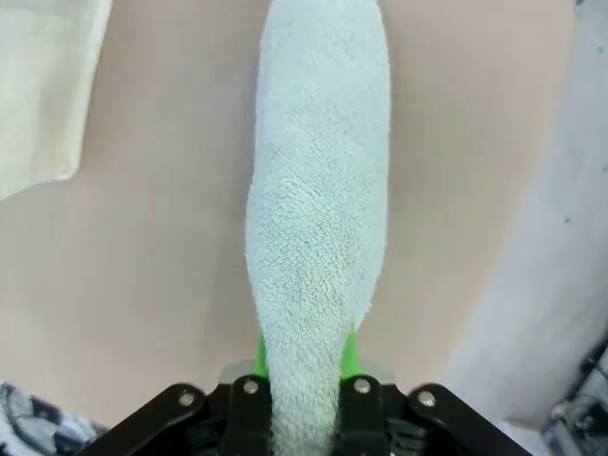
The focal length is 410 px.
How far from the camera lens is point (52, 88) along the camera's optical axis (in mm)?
234

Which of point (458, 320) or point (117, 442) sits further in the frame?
point (458, 320)

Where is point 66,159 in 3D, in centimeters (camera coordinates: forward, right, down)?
(29.0, -18.8, -5.4)

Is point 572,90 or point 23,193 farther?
point 572,90

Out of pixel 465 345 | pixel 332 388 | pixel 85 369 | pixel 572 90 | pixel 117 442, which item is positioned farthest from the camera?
pixel 465 345

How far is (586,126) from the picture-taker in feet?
3.777

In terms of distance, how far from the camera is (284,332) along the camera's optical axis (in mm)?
111

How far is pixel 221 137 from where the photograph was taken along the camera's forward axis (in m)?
0.301

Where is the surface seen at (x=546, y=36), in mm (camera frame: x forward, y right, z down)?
(267, 196, -151)

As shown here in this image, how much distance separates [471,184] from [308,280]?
23.9 cm

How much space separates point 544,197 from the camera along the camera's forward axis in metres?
1.236

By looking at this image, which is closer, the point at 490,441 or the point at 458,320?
the point at 490,441

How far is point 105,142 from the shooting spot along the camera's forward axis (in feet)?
0.993

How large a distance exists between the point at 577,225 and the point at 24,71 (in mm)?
1574

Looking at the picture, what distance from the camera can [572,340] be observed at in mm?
1425

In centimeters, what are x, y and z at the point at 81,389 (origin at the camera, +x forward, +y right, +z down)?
(39.8, -24.9, 18.4)

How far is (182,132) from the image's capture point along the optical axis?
11.81 inches

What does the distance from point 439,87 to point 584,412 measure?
1.803m

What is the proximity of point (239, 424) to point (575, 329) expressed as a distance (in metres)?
1.776

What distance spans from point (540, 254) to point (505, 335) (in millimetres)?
336

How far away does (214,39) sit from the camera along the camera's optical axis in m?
0.275

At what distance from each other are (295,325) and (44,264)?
13.35 inches

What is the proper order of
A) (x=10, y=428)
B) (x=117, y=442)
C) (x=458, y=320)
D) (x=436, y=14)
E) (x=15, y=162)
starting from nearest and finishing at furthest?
1. (x=117, y=442)
2. (x=15, y=162)
3. (x=436, y=14)
4. (x=458, y=320)
5. (x=10, y=428)
